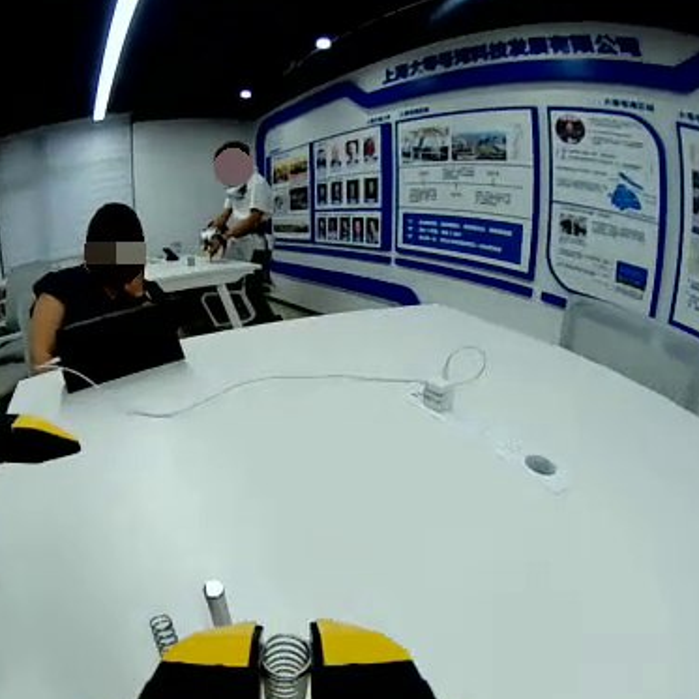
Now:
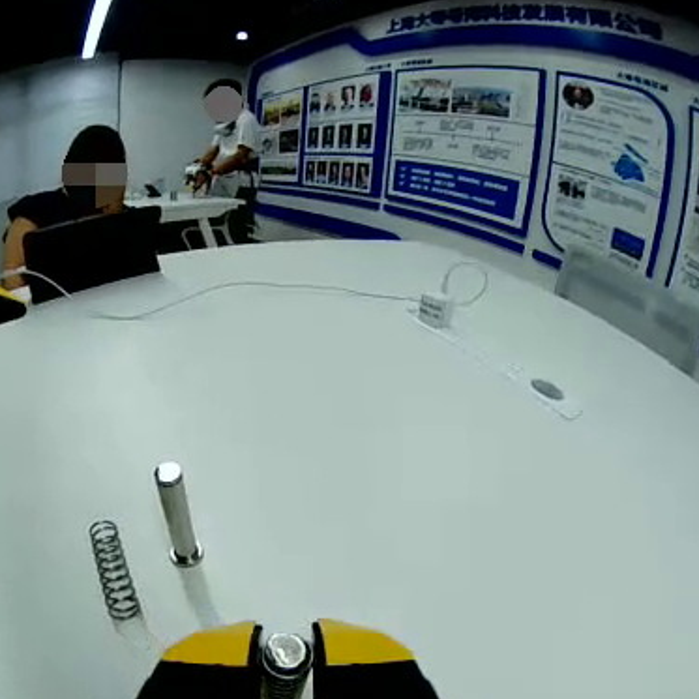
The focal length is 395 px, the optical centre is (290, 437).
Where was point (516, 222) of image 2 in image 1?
[522, 266]
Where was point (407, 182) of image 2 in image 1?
[415, 235]
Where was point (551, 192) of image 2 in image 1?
[554, 232]
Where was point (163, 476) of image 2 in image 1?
[210, 592]
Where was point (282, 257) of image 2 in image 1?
[297, 340]
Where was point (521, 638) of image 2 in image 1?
[488, 698]
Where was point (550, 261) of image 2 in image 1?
[557, 301]
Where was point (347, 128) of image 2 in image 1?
[354, 183]
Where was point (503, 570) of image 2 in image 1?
[477, 644]
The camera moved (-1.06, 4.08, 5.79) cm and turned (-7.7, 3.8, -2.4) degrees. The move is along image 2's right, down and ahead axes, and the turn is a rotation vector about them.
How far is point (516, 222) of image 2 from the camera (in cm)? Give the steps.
In image 1: (522, 266)
Lens distortion: too large to triangulate
Depth by eye ≈ 169.8 cm
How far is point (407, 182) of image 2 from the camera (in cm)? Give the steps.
In image 1: (415, 235)
Lens distortion: too large to triangulate
Depth by eye ≈ 223.7 cm
